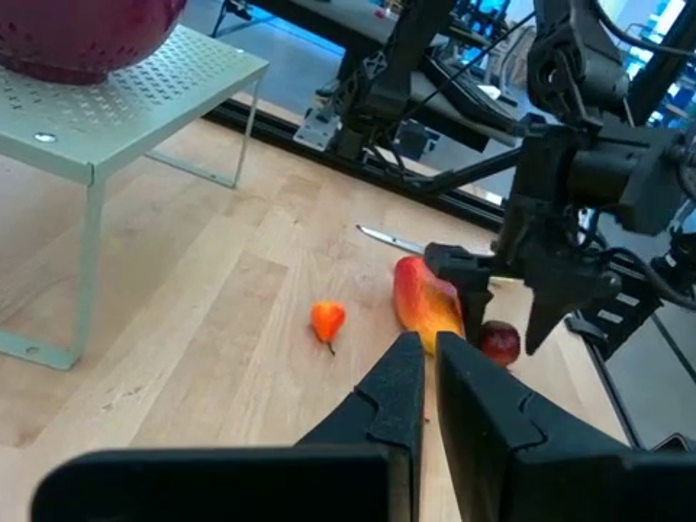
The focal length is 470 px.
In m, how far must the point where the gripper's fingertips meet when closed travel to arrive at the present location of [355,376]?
0.298

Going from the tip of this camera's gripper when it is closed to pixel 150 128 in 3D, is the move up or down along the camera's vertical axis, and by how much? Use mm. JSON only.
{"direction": "up", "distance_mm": 101}

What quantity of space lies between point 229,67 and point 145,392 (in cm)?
29.8

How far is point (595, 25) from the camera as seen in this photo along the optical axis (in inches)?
14.86

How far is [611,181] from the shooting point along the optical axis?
331 millimetres

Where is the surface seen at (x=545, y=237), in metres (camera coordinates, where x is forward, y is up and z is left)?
(0.389, 0.020, -0.170)

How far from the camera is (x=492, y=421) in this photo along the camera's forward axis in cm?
6.4

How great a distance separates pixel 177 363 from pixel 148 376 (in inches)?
0.87

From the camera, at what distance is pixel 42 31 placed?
0.255m

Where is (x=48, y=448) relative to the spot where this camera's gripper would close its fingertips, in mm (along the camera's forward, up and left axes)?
(167, -86, 187)

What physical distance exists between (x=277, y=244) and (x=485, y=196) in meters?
0.452

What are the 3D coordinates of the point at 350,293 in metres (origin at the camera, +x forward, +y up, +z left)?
(0.486, -0.034, -0.003)

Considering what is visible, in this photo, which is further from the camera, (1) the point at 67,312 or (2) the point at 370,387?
(1) the point at 67,312

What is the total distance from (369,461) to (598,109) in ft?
1.370

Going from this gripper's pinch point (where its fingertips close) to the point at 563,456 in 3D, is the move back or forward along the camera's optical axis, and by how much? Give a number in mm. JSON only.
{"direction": "back", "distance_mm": 56}

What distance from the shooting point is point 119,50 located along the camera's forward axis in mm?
282

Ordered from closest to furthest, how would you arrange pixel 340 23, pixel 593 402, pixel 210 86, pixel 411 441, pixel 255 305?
pixel 411 441 → pixel 210 86 → pixel 255 305 → pixel 593 402 → pixel 340 23

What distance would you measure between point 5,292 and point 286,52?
344.8cm

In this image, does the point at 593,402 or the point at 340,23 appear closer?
the point at 593,402

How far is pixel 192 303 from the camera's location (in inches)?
15.82

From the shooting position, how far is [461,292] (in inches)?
16.20

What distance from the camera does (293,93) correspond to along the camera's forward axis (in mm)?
3537

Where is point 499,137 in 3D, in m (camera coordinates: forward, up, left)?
(1.056, 0.284, -0.349)

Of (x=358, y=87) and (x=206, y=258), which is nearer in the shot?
(x=206, y=258)

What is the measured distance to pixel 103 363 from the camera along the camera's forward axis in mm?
330

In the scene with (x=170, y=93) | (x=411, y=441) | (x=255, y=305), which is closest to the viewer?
(x=411, y=441)

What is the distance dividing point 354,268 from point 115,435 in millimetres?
294
